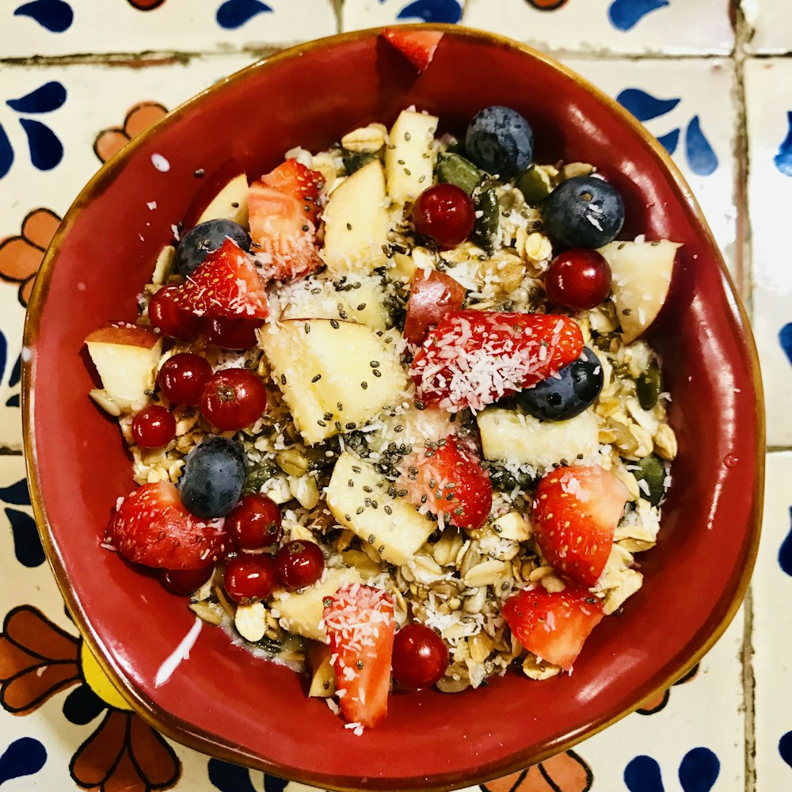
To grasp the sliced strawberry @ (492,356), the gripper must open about two centimetres.
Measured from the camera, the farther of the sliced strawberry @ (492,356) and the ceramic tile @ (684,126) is the ceramic tile.
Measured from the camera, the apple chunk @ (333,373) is twenty-three centimetres away.
